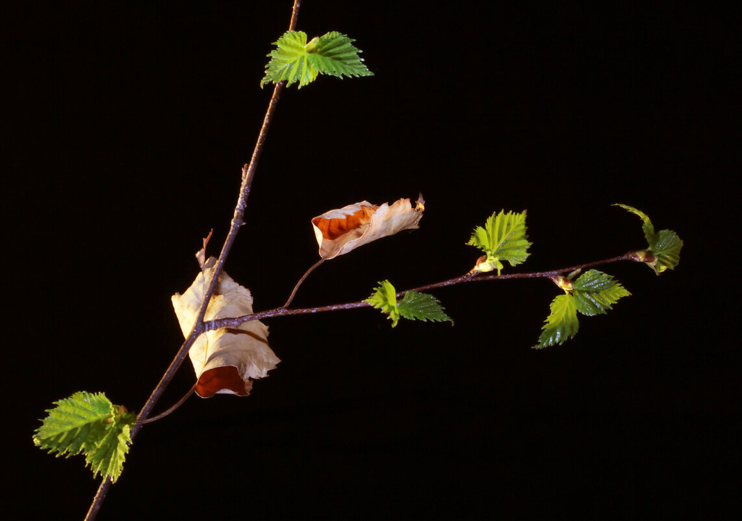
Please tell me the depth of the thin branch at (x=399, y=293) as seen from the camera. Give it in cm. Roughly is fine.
23
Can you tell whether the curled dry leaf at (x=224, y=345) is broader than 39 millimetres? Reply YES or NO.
NO.
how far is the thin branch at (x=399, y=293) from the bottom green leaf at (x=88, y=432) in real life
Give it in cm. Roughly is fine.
10
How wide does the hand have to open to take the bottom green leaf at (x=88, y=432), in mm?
26
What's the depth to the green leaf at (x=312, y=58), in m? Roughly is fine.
0.21
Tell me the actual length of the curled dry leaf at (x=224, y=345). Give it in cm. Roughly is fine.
5
